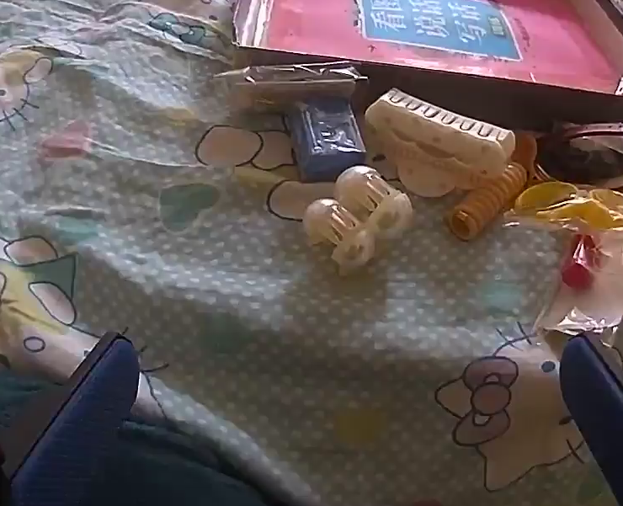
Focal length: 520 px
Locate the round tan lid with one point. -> Not in the image.
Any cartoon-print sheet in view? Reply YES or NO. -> YES.
